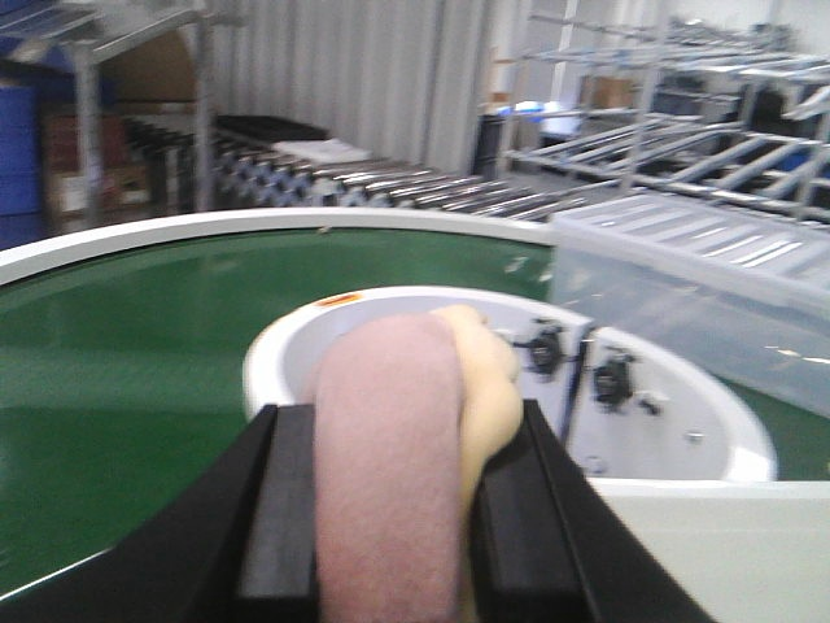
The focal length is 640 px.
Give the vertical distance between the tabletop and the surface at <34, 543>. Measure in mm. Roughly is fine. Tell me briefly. It's 0 millimetres up.
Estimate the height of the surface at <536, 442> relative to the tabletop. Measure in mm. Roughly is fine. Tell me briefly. Its height is 370 millimetres.
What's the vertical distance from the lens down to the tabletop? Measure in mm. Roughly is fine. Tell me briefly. The camera is at 434 millimetres.
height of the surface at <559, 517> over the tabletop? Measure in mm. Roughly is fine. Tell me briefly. It's 372 millimetres up.
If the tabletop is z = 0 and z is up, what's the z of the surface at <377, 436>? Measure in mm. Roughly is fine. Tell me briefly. Its height is 369 millimetres.
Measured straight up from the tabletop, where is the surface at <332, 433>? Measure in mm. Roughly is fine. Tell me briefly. Its height is 367 millimetres.
